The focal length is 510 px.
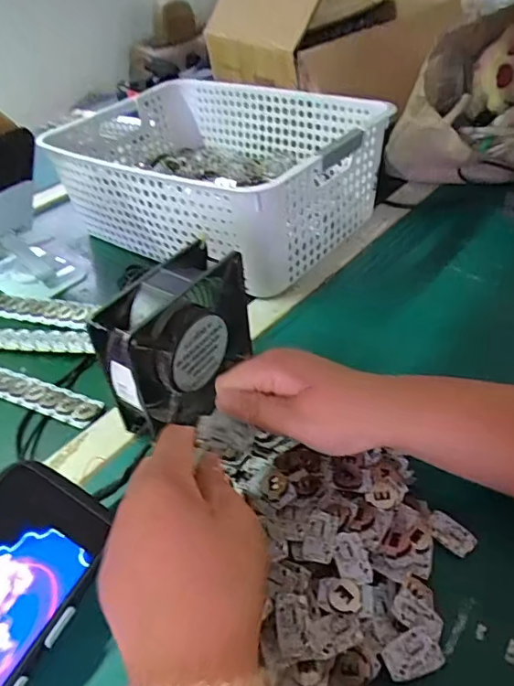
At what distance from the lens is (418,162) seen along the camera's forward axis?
642 mm

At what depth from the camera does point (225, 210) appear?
0.468 meters

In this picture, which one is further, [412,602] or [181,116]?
[181,116]

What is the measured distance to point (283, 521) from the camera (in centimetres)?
30.7

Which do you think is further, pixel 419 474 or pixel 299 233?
pixel 299 233

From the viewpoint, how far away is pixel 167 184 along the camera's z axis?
0.491 m

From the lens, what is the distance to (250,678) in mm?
189

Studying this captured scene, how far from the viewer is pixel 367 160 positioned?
1.854 feet

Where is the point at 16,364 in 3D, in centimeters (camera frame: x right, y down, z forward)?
(-23.2, 2.1, 49.3)

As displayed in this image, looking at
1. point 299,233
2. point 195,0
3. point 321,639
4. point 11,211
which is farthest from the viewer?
point 195,0

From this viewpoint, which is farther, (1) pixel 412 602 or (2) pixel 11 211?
(2) pixel 11 211

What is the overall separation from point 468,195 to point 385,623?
0.548m

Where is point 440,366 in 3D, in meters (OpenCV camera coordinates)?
(0.200, 0.025, 0.561)

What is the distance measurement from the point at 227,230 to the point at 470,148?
0.309 meters

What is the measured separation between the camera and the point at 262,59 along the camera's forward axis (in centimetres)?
67.7

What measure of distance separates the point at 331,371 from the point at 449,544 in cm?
13.1

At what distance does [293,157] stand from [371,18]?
30.1 cm

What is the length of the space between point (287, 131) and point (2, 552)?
59.1 cm

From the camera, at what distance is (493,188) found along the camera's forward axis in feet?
2.188

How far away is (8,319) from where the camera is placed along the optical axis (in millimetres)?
555

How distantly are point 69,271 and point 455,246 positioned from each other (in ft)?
1.482

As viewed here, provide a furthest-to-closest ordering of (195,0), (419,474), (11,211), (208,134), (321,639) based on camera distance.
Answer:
(195,0) > (208,134) > (11,211) > (419,474) > (321,639)

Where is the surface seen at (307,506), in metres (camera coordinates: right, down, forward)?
(0.031, 0.101, 0.316)
